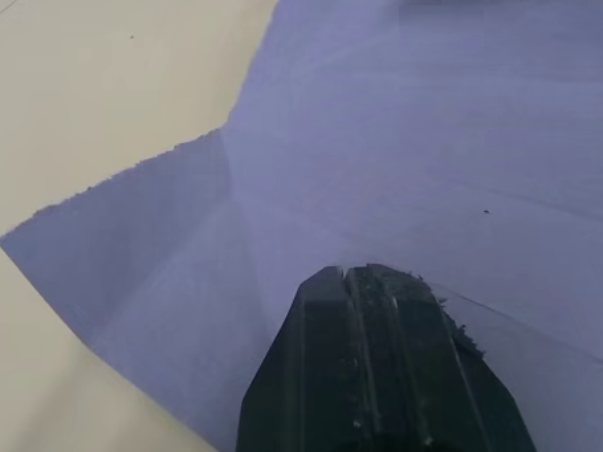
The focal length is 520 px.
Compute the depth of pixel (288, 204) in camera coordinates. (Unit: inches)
Pixel (288, 204) sits about 4.5 inches away.
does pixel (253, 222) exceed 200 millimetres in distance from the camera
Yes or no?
No
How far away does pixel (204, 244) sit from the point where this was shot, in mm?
109 millimetres, roughly.
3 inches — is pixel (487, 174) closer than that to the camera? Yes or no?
No
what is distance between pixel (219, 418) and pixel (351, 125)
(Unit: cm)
Around 7.1 centimetres.
